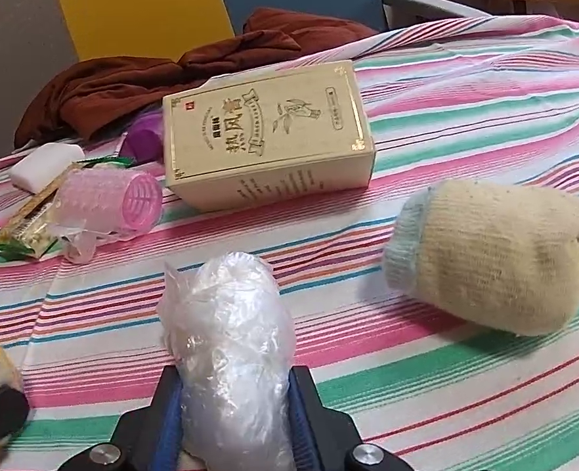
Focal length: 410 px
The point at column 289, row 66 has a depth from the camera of 39.7 cm.
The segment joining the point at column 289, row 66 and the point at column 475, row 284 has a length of 34.3 cm.
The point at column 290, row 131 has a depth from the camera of 18.1 cm.
